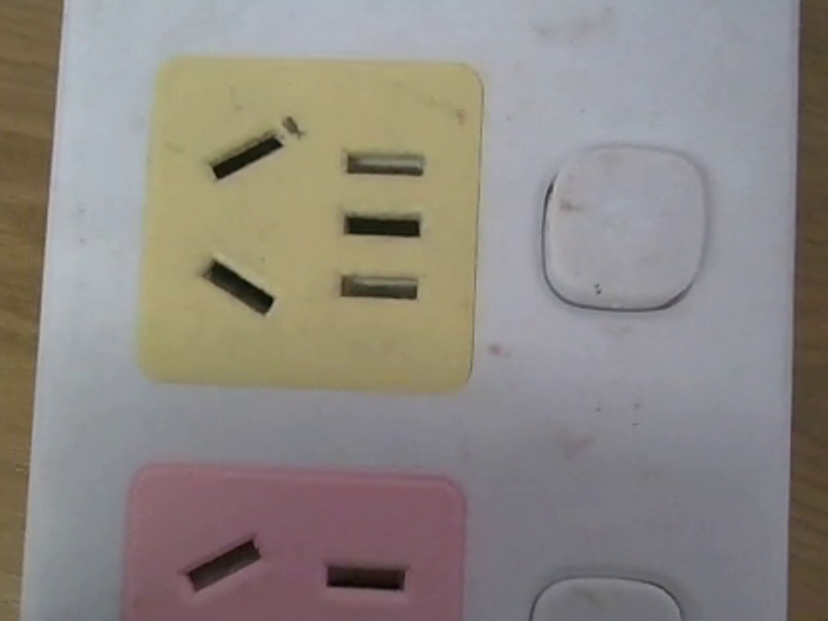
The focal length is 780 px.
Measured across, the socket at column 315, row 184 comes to 32 mm.
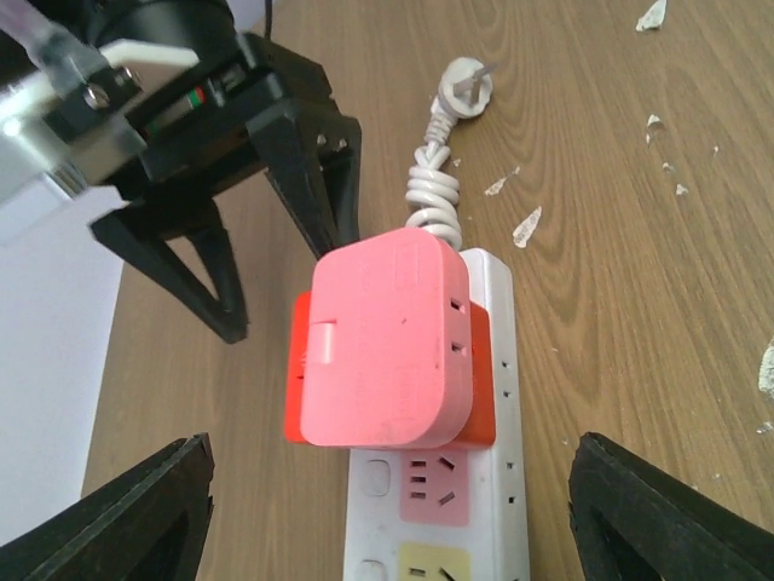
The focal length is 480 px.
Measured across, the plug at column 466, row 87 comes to 31 mm.
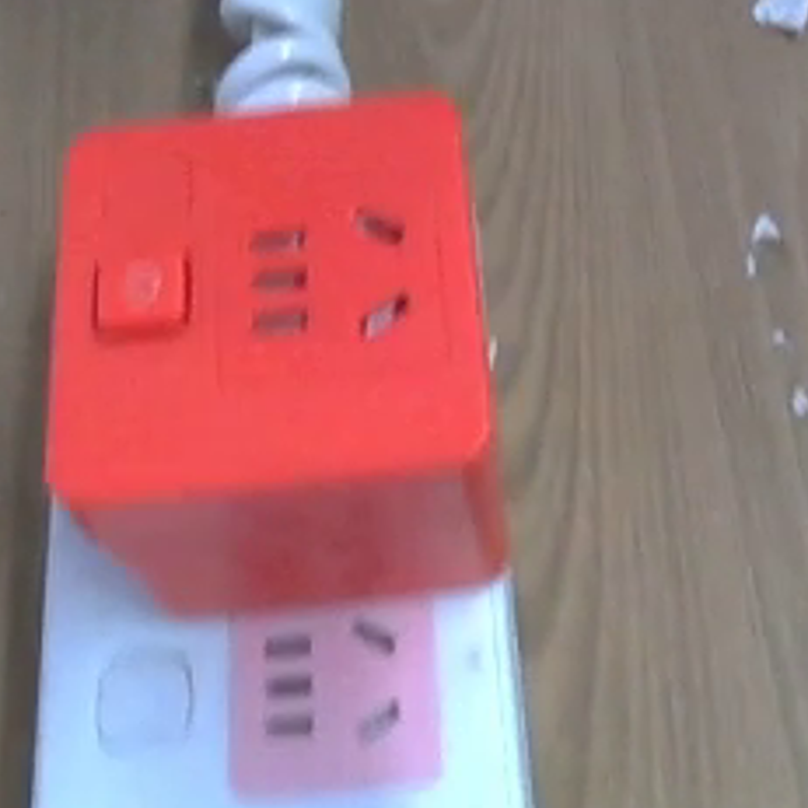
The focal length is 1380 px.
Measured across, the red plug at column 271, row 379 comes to 58 mm.
